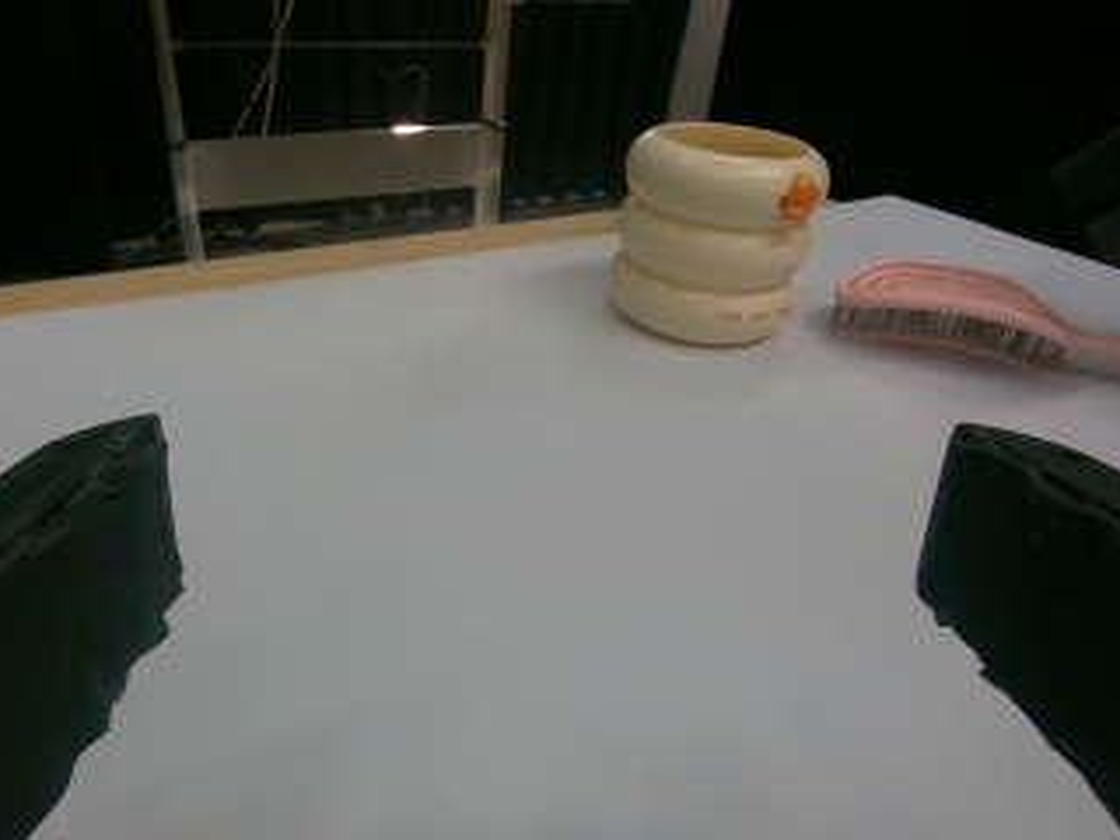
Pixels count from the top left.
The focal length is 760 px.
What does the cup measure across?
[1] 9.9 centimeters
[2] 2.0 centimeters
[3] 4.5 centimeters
[1] 9.9 centimeters
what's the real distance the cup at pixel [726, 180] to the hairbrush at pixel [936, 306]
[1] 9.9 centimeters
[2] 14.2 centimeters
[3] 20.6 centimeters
[2] 14.2 centimeters
